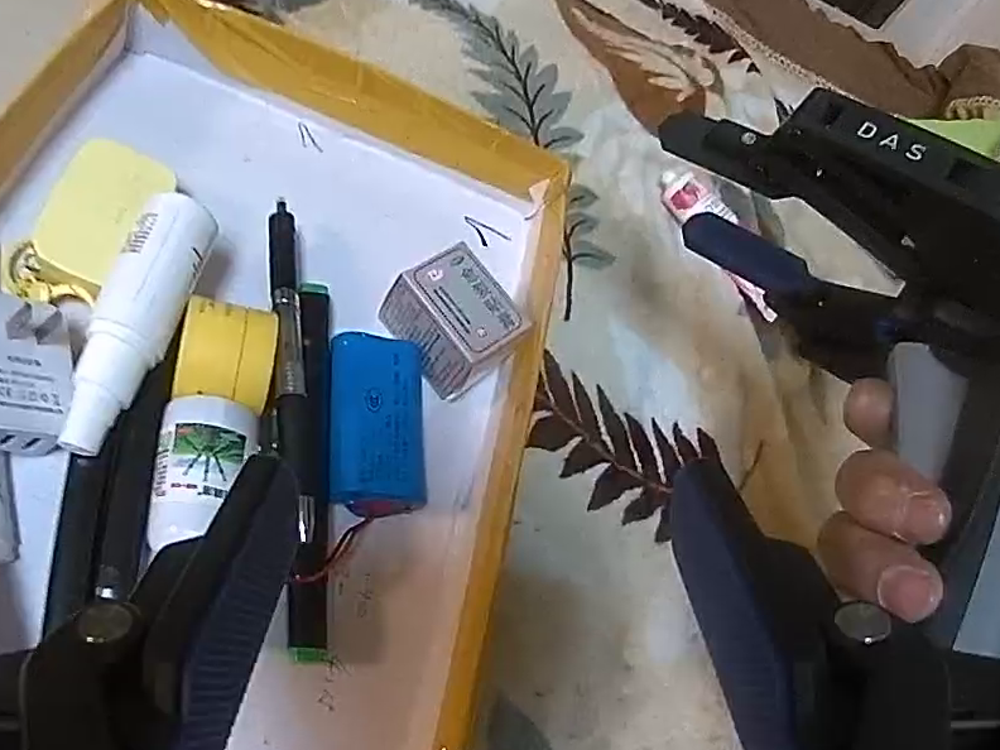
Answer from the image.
> In standard image pixel coordinates, would the check x(the white tube) > x(the blue battery pack) pass?
no
> If the picture were rotated 90 degrees to the left, would the blue battery pack sit below or above the white tube?
above
> If something struck the charger on its left as seen in the photo, would the charger move toward the middle or the edge of the frame?
the middle
